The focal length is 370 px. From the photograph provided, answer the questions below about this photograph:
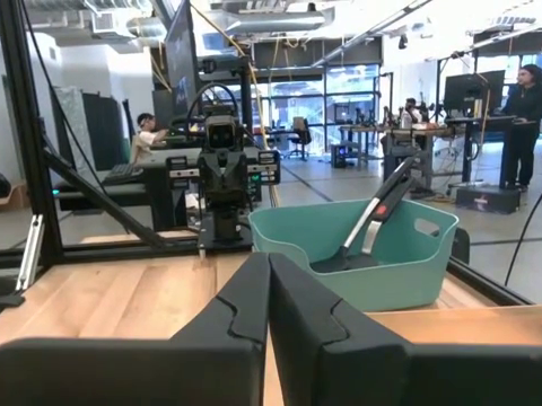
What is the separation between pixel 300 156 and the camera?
5765mm

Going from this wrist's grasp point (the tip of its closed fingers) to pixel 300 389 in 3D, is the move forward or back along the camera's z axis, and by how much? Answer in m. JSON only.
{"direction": "back", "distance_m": 0.038}

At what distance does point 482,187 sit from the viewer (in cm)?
414.8

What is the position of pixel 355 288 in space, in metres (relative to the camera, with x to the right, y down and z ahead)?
(0.107, 0.110, 0.483)

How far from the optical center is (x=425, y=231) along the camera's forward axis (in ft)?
1.98

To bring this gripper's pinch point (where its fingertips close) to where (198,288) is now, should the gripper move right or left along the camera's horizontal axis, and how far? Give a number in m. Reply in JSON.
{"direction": "left", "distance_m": 0.123}

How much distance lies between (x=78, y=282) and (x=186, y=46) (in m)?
0.86

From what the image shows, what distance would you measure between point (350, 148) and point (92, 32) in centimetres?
406.8

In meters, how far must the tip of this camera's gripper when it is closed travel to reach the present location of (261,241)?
0.38

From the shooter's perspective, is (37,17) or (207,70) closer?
(207,70)

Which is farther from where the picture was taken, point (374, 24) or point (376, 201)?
point (374, 24)

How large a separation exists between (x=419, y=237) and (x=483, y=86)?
427.2cm

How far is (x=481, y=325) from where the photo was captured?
472 mm

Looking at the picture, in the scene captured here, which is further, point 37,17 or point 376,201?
point 37,17

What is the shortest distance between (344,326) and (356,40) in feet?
19.77

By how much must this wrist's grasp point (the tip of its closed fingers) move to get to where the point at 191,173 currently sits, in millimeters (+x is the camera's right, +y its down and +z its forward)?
(-130, -68, 476)

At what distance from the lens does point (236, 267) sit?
0.68 m

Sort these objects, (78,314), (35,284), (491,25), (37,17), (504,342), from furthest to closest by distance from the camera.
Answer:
(491,25) → (37,17) → (35,284) → (78,314) → (504,342)

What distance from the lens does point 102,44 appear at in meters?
5.06

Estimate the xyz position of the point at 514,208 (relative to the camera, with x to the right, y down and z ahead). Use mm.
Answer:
(2406, 52, 3858)

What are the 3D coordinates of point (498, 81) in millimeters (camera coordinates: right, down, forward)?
(2433, -1305, 4167)

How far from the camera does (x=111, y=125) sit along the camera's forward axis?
545.6cm

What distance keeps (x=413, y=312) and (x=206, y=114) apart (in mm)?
436

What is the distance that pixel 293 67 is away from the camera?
5566mm

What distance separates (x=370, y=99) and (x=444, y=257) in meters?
5.59

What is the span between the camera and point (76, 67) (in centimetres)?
504.0

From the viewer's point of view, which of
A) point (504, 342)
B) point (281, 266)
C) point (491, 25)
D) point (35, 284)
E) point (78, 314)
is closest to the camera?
point (281, 266)
